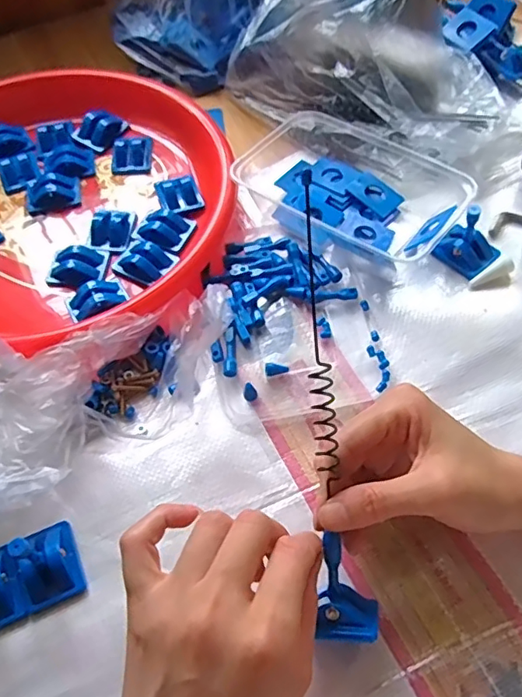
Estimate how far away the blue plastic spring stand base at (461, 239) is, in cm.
41.8
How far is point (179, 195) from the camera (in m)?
0.46
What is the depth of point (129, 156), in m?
0.48
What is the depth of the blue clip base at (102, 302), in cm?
41.5
